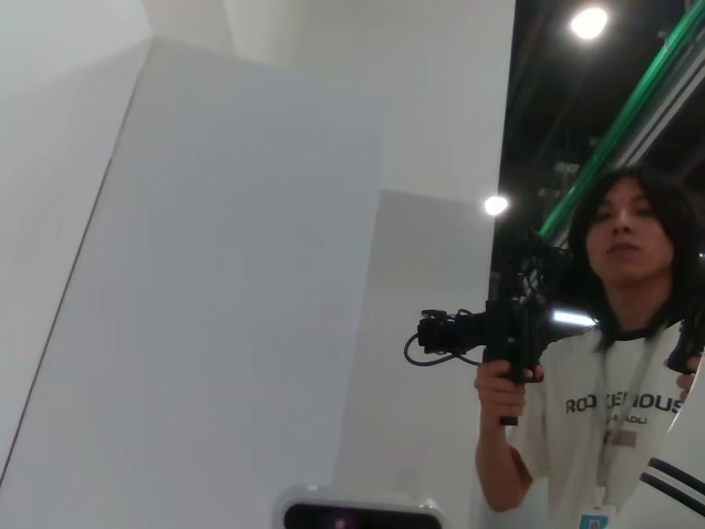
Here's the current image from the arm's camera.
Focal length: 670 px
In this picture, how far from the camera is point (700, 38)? roughly 2862 mm
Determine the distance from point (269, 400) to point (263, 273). roughly 175 mm
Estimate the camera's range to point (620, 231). roughly 1061 mm
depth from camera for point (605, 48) roughly 3640 mm
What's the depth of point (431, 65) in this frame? roughly 2261 mm
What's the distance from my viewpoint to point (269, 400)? roughly 863 mm
